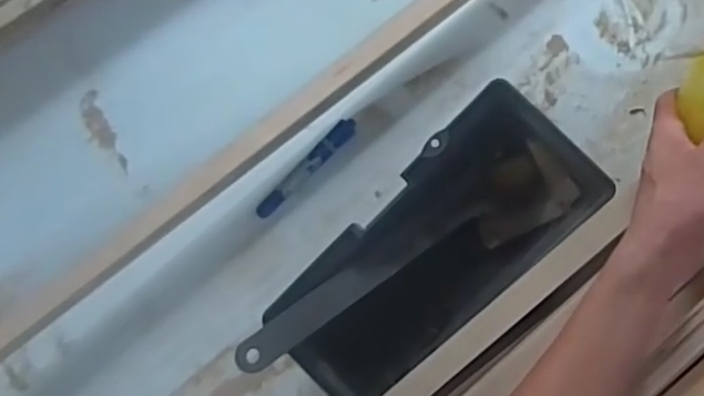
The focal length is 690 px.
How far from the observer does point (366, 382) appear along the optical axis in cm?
63.6

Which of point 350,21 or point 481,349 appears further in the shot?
point 350,21

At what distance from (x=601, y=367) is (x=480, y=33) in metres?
0.382

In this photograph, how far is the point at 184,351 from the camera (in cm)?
75.6

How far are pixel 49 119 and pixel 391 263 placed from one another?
44.8 cm

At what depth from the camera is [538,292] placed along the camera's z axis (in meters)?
0.534

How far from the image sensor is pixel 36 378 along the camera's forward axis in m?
0.826

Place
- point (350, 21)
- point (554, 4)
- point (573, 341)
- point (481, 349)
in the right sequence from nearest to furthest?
point (573, 341)
point (481, 349)
point (554, 4)
point (350, 21)

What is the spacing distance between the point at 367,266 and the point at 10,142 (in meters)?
0.457

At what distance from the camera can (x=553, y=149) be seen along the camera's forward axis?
59.1 centimetres

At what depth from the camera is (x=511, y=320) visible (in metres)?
0.540

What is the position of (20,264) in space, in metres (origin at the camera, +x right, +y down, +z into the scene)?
(-0.365, 0.077, 0.848)

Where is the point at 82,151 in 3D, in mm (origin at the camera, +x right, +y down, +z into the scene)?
(-290, -50, 825)

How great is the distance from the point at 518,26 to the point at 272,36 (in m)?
0.270

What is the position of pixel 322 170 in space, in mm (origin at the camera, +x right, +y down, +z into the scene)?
(-26, -28, 730)

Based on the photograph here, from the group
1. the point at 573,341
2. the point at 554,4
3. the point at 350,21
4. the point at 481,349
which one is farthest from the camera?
the point at 350,21

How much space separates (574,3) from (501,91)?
0.160m

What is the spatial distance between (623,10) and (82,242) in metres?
0.632

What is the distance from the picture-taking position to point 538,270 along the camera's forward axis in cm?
53.5

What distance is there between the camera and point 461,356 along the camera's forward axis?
54.7cm

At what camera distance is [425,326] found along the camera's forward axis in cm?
65.5

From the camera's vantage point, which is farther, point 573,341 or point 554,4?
point 554,4
